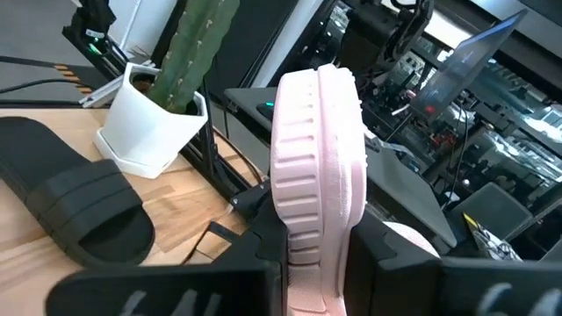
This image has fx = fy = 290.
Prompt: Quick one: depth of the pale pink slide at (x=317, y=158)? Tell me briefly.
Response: Maybe 8.1 cm.

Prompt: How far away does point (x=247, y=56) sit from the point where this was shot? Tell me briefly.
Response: Looks like 321.1 cm.

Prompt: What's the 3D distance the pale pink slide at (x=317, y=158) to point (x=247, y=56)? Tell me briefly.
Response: Close to 336.9 cm.

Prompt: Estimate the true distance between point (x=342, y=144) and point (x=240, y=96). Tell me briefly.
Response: Around 84.6 cm, point to point.

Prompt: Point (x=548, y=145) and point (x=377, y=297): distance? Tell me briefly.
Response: About 381.4 cm.

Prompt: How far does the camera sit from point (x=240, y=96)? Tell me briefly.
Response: Maybe 88.9 cm.

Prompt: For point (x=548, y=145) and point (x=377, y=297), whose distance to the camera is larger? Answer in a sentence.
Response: Point (x=548, y=145) is the farther one.

